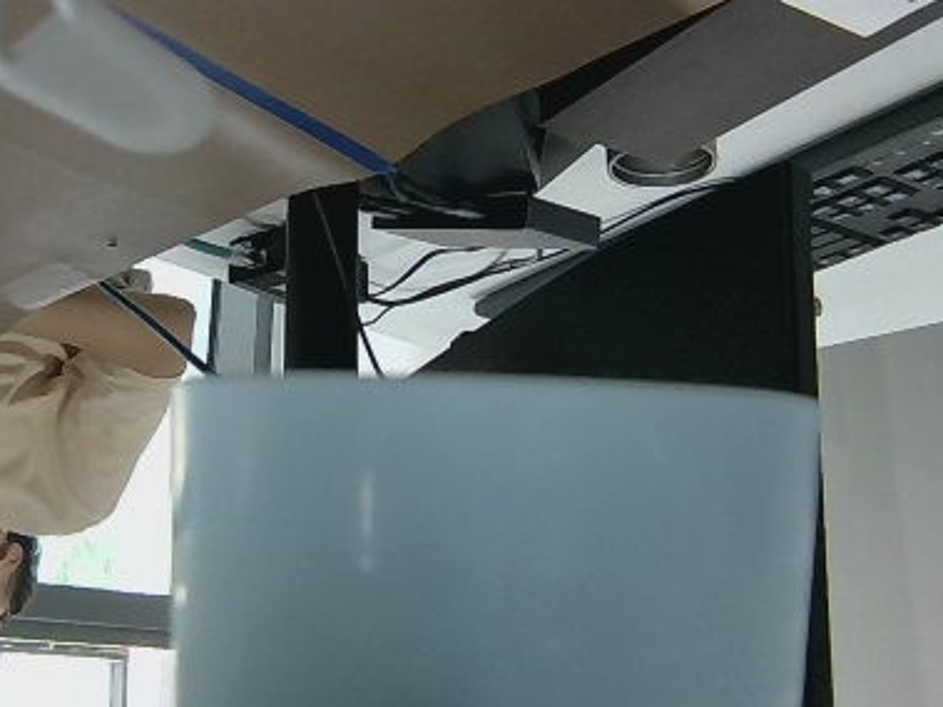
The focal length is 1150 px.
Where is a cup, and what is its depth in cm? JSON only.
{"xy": [491, 616], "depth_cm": 11.0}
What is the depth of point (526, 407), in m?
0.110
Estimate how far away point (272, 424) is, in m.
0.119
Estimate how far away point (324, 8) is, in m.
0.395
